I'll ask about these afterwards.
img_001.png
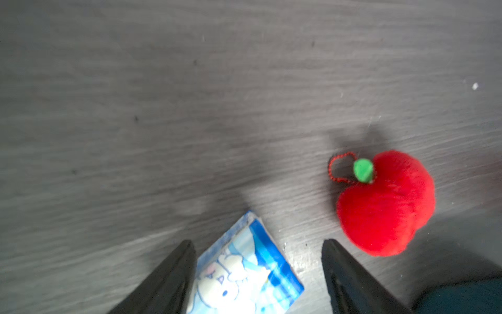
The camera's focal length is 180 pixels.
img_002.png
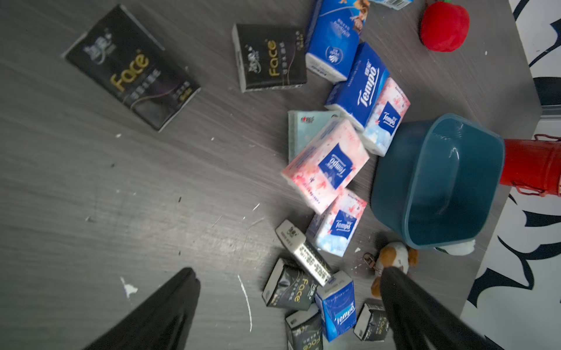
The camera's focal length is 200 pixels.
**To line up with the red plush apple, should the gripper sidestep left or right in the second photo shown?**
Right.

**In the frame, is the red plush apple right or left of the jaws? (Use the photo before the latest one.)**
Right.

